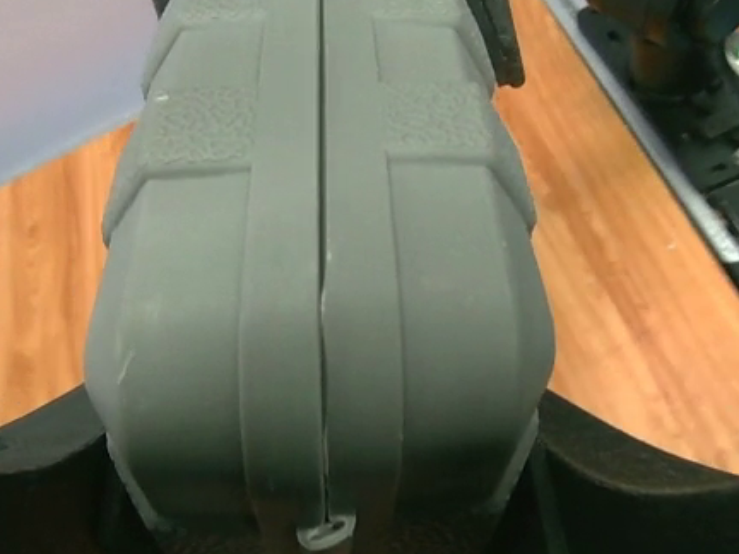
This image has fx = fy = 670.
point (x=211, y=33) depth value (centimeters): 9
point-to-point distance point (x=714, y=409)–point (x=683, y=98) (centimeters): 23
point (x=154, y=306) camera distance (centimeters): 6
